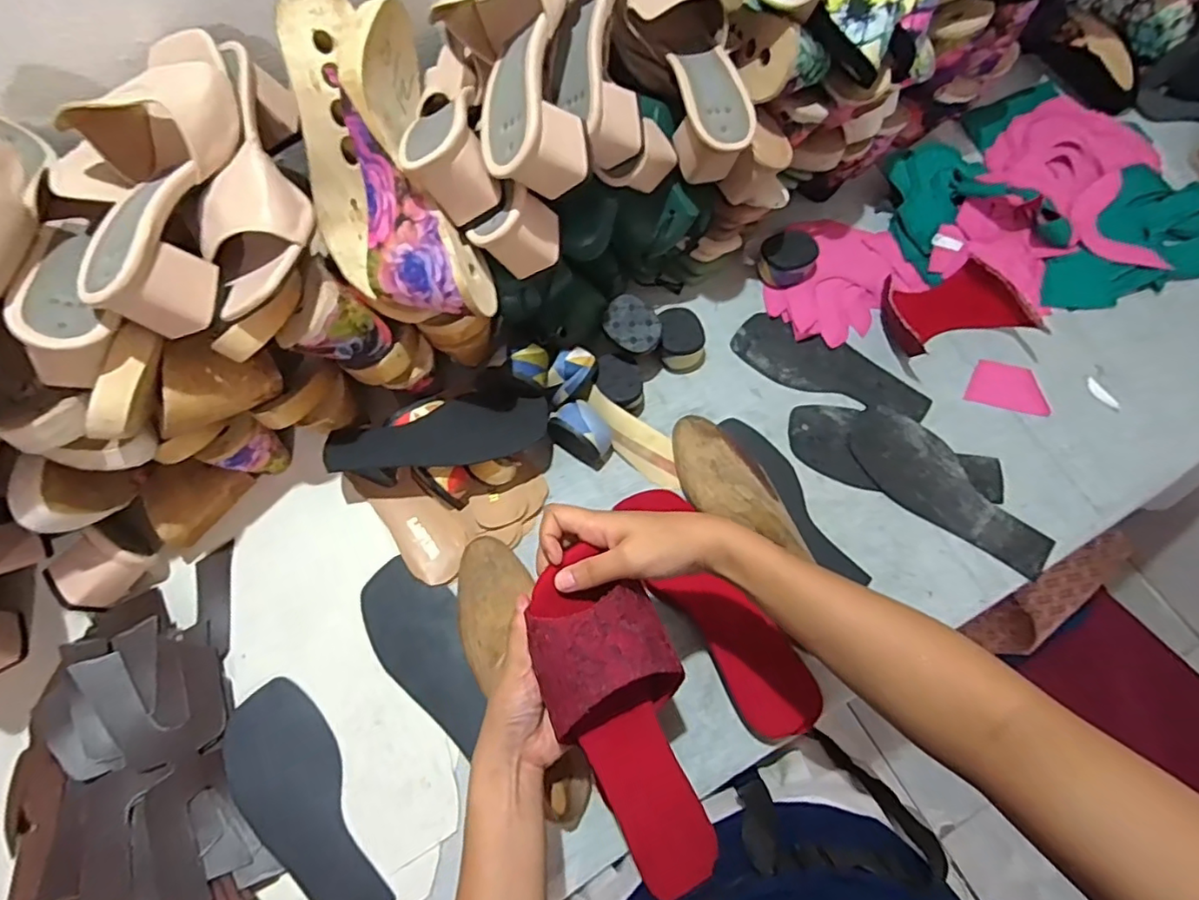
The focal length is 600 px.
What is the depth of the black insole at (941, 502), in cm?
58.4
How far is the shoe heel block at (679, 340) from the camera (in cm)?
64.0
